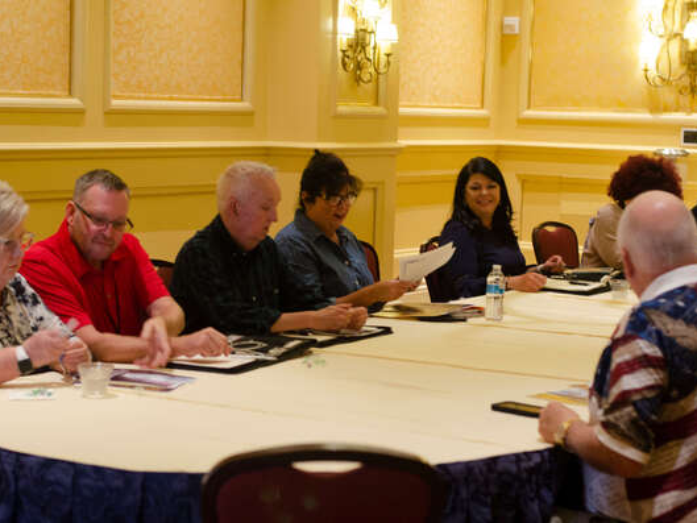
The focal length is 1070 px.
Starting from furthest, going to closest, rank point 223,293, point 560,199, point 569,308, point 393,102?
point 560,199 → point 393,102 → point 569,308 → point 223,293

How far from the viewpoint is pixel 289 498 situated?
1848 millimetres

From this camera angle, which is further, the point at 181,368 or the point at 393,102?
the point at 393,102

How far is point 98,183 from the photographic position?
3528mm

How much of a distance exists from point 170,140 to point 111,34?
746 millimetres

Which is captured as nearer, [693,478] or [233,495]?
[233,495]

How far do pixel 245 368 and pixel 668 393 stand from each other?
50.9 inches

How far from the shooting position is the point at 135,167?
615 cm

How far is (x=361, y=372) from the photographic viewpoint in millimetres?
3132

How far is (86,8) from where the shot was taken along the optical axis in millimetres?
5751

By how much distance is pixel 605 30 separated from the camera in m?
9.09

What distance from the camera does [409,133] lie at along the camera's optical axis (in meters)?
8.73

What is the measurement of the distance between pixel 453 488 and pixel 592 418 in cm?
37

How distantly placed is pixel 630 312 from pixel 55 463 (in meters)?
1.24

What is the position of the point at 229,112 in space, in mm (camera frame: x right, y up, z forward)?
(-752, 945, 6789)

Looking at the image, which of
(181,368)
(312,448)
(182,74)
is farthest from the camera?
(182,74)

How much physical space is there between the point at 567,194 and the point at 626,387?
7396 mm

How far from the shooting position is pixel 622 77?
904 cm

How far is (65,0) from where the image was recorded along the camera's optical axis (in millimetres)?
5698

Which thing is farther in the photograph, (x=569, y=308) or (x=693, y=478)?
(x=569, y=308)

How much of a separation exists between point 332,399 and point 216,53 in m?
4.31

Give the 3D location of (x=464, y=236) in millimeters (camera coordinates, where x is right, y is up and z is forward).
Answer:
(544, 117, 5041)

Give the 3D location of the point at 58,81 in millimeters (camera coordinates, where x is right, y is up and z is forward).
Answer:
(-1558, 970, 5737)
